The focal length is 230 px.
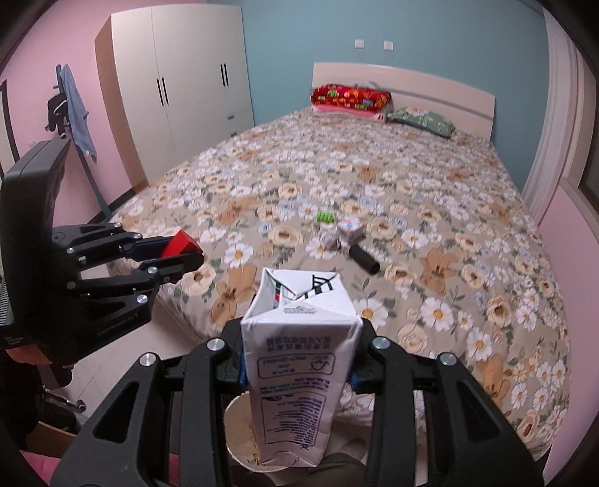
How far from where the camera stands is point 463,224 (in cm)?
60.8

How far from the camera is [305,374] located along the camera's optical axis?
2.89 inches

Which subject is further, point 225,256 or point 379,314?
point 225,256

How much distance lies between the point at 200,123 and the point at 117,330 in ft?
8.059

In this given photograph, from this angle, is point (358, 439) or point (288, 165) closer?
point (358, 439)

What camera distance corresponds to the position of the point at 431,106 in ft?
4.839

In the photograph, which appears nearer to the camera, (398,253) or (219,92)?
(398,253)

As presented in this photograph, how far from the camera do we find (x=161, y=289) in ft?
1.705

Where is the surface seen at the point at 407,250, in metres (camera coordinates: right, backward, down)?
(0.284, -0.543, 0.013)

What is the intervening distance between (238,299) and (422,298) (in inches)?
15.55

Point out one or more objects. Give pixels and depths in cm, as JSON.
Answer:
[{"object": "green scrap", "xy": [325, 217], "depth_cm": 63.3}, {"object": "crumpled wrapper", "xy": [331, 239], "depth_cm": 55.9}, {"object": "black tube", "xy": [364, 259], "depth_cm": 50.8}, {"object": "white milk carton", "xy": [296, 360], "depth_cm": 7.1}, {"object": "bed", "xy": [374, 195], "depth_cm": 73.9}]

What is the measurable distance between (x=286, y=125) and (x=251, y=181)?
0.916 metres

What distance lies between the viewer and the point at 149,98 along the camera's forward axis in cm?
137.3

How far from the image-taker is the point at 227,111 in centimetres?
220.6

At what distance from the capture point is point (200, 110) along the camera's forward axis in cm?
190.6

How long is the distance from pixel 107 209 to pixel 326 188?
83.96 inches

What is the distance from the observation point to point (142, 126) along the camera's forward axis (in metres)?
1.447

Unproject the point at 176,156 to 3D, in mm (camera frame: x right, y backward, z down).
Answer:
(-1171, -1895, -864)
